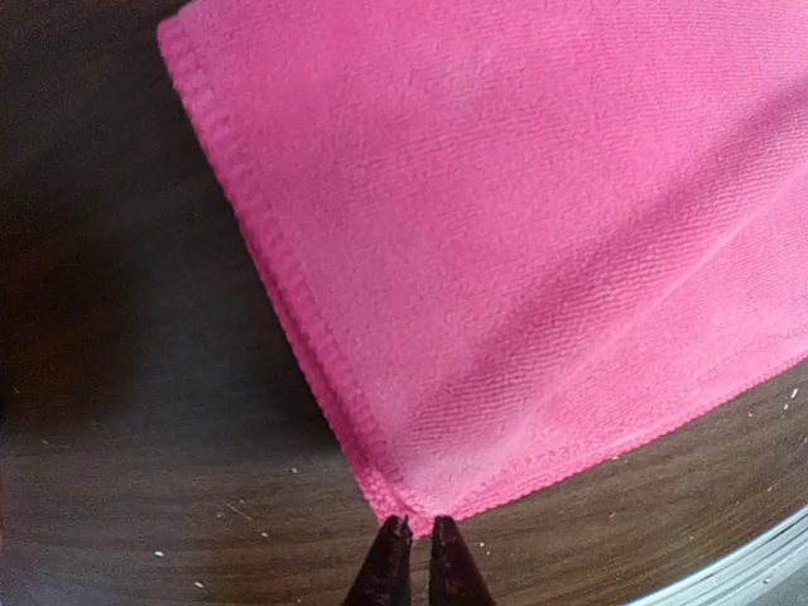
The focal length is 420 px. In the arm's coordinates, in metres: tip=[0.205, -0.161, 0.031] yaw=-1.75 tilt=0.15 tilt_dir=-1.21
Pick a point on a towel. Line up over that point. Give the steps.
Towel: pixel (523, 213)
Going straight down, the gripper lands at: (410, 486)
Gap right in the image ≈ 0.025 m
Gap up in the image ≈ 0.073 m
Image right, in the arm's axes = (cos(yaw), sin(yaw)) = (cos(-1.75), sin(-1.75)) = (-0.178, -0.984)
Image up, in the arm's axes = (-sin(yaw), cos(yaw)) = (0.984, -0.178)
Move = gap right · image right + gap up · image up = 0.025 · (-0.178, -0.984) + 0.073 · (0.984, -0.178) = (0.067, -0.038) m
New position = tip + move = (0.205, -0.161) + (0.067, -0.038) = (0.272, -0.199) m
Length of the move = √(0.067² + (-0.038)²) = 0.077 m
Lined up already (within 0.02 m)? 0.077 ≥ 0.02, so no
